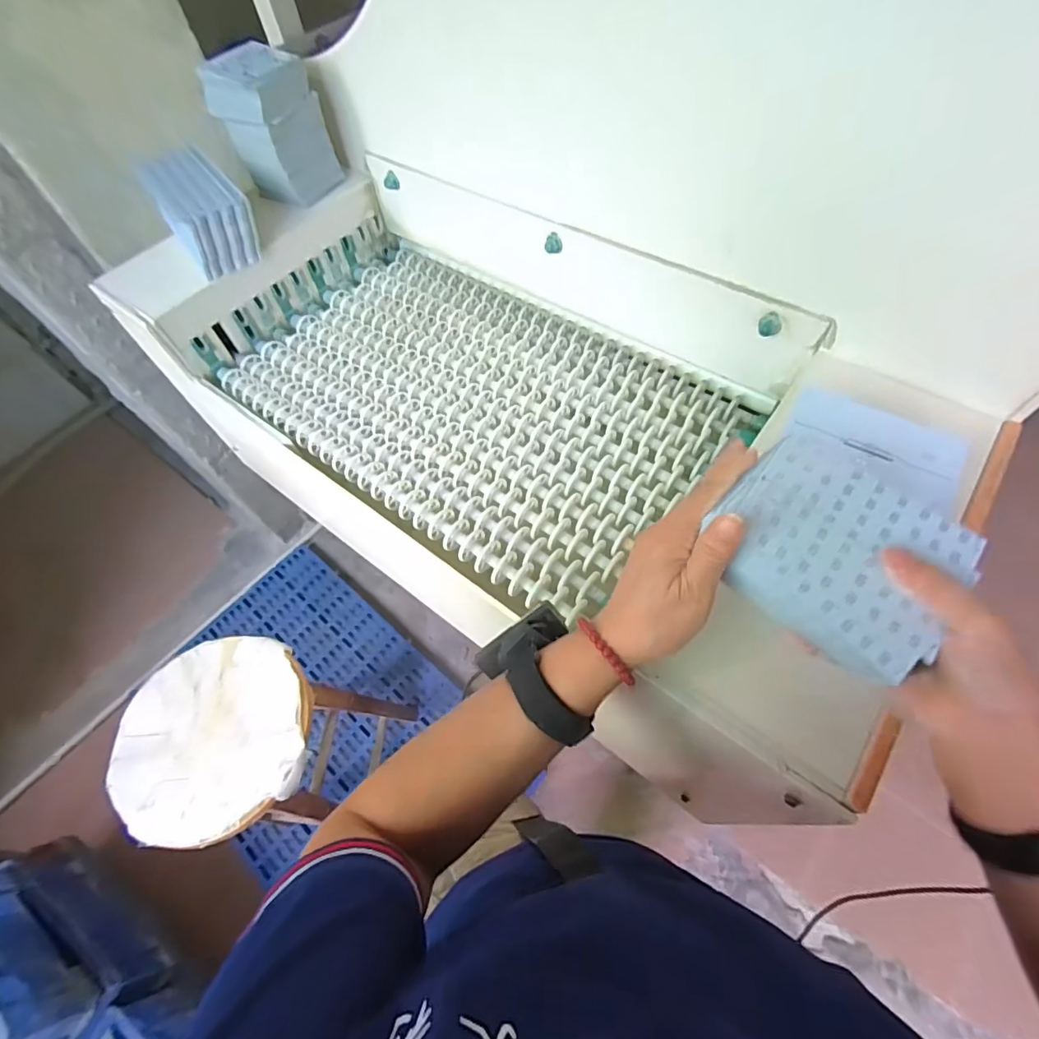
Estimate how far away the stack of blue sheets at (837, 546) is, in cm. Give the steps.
Opposite edges: (722, 497), (936, 657)
True size ≈ 15.9 cm
Apparent size = √((936 - 722)² + (657 - 497)²) = 267 px
Focal length ≈ 510 px
Distance from the camera = focal length × true size / apparent size = 510 × 15.9 / 267 = 30.4 cm
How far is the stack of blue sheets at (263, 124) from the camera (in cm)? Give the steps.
Opposite edges: (239, 45), (309, 206)
True size ≈ 24.5 cm
Apparent size = √((309 - 239)² + (206 - 45)²) = 176 px
Distance from the camera = focal length × true size / apparent size = 510 × 24.5 / 176 = 71.0 cm
